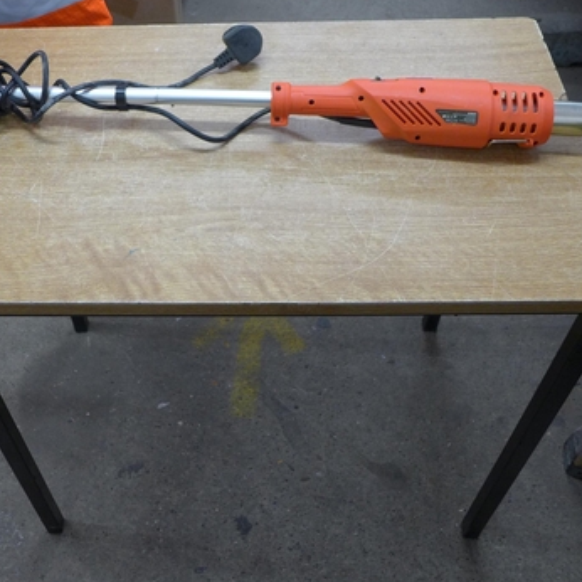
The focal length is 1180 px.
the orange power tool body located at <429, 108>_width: 7cm
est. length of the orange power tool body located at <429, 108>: 32cm
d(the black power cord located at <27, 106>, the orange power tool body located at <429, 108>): 45cm
